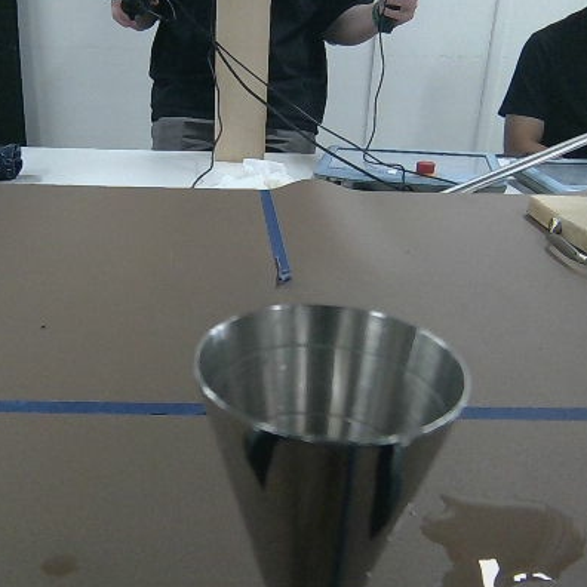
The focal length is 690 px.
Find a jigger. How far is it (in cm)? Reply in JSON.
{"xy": [334, 402], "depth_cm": 14.4}
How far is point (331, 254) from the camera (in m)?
0.521
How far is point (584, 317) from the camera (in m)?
0.424
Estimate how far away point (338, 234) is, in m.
0.563
